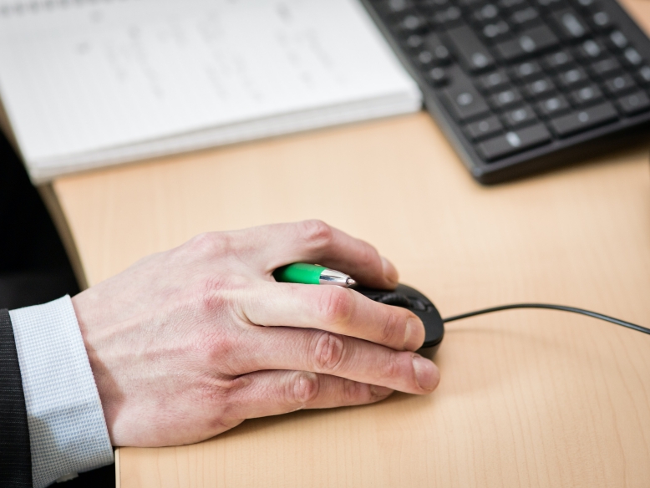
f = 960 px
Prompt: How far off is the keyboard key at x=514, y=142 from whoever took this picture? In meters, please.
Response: 0.515 metres, roughly.

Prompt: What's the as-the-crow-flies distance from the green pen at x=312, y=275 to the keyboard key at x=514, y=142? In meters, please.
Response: My estimate is 0.155 metres.

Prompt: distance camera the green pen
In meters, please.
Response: 0.432 metres from the camera.

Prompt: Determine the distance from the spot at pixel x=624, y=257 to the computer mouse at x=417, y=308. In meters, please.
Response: Just about 0.118 metres.

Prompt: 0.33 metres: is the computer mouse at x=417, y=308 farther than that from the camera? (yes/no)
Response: Yes.

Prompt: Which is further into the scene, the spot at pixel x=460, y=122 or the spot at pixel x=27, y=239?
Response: The spot at pixel x=27, y=239, by depth.

